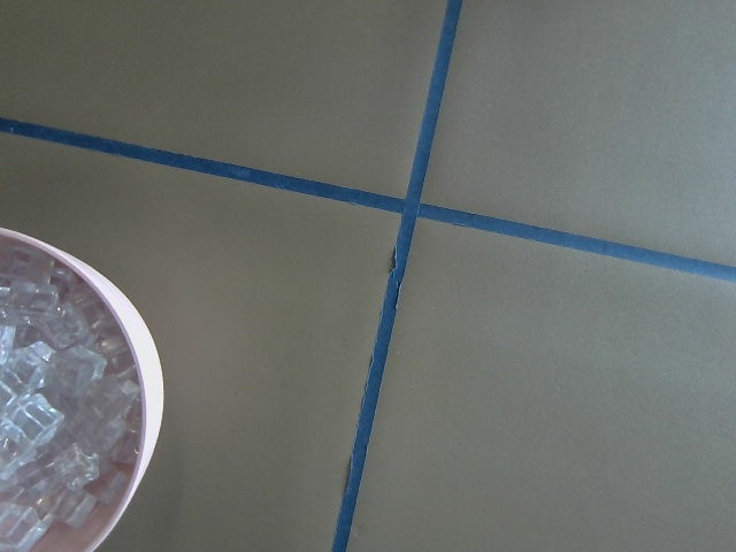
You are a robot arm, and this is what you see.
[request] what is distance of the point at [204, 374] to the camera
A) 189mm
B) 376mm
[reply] B
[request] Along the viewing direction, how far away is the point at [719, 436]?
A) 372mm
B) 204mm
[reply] A
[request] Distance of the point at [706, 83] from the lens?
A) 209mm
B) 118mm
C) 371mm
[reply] C
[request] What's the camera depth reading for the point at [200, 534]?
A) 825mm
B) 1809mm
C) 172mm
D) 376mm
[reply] D
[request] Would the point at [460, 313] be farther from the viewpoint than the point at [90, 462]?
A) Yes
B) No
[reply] A
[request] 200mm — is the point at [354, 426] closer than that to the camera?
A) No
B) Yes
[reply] A
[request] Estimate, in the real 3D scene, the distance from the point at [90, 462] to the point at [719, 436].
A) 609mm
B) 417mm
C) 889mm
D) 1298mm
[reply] B
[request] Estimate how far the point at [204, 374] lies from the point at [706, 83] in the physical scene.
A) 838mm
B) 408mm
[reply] B
